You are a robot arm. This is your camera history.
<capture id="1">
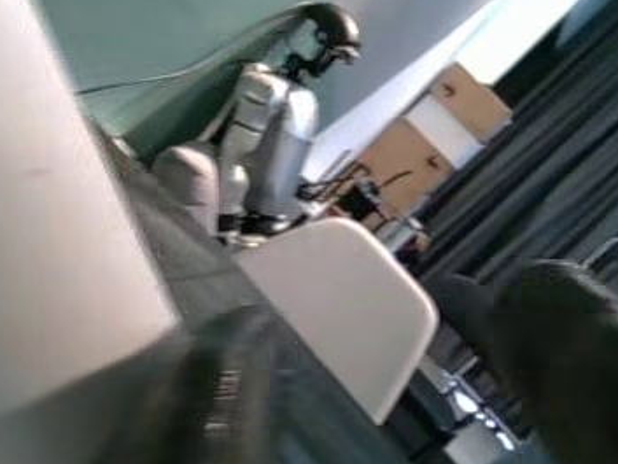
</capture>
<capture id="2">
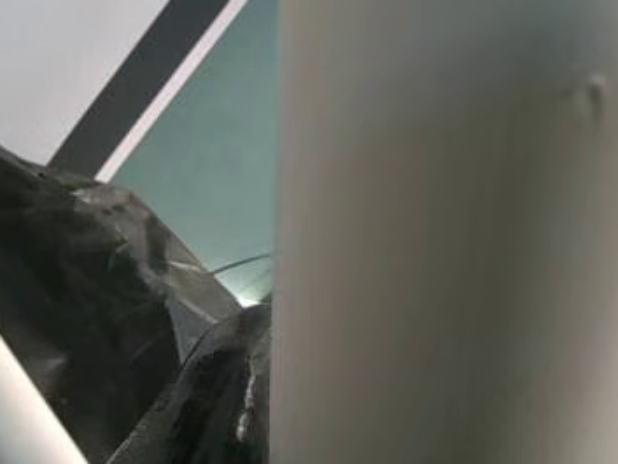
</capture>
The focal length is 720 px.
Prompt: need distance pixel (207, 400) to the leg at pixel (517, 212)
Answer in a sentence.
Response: The leg at pixel (517, 212) lies at a distance from pixel (207, 400) of about 33 millimetres.

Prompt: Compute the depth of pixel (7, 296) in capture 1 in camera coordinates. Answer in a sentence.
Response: The z-distance from the camera to pixel (7, 296) in capture 1 is 79 millimetres.

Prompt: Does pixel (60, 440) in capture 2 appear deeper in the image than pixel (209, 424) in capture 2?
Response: Yes.

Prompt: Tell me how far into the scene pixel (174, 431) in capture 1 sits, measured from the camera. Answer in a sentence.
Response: Along the camera's viewing axis, pixel (174, 431) in capture 1 is 69 millimetres out.

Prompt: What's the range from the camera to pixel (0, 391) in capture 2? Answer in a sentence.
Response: Pixel (0, 391) in capture 2 sits 286 millimetres from the camera.

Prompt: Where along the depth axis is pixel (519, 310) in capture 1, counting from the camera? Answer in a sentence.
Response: Relative to the camera, pixel (519, 310) in capture 1 sits at a depth of 94 millimetres.

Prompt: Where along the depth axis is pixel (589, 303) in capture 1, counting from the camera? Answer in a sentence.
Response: Along the camera's viewing axis, pixel (589, 303) in capture 1 is 86 millimetres out.

